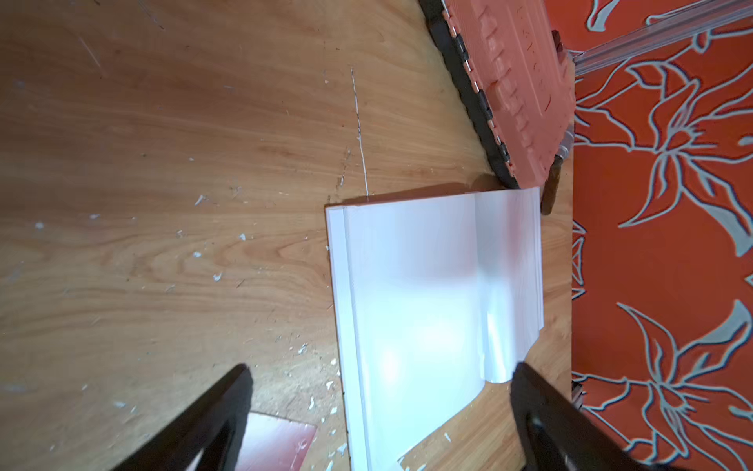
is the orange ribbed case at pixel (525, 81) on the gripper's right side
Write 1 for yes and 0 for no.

1

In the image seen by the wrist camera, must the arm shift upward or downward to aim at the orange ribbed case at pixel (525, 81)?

It's up.

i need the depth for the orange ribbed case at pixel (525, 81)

Close to 30.2 cm.

